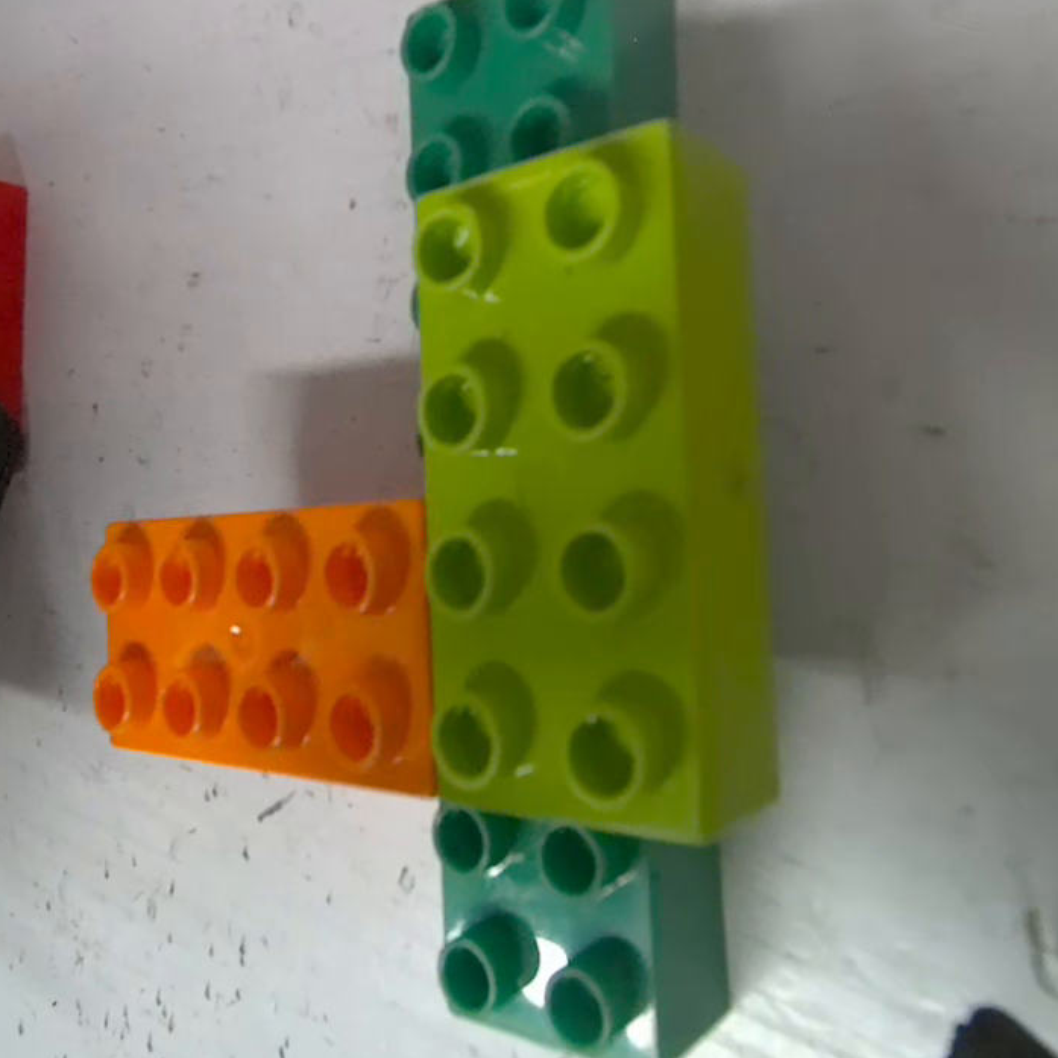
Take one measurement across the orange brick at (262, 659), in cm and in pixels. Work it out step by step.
Physical size ≈ 3.2 cm
Edge pixels: (257, 513), (266, 773)
Apparent size = √((266 − 257)² + (773 − 513)²) = 260 px
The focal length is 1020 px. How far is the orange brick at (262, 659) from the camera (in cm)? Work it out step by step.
Depth = focal length × physical size ÷ apparent size = 1020 × 3.2 ÷ 260 = 12.6 cm
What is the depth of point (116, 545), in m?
0.151
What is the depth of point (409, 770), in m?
0.121
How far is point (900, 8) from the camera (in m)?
0.118
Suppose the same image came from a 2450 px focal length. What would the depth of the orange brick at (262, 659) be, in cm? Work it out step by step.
Depth = focal length × physical size ÷ apparent size = 2450 × 3.2 ÷ 260 = 30.2 cm
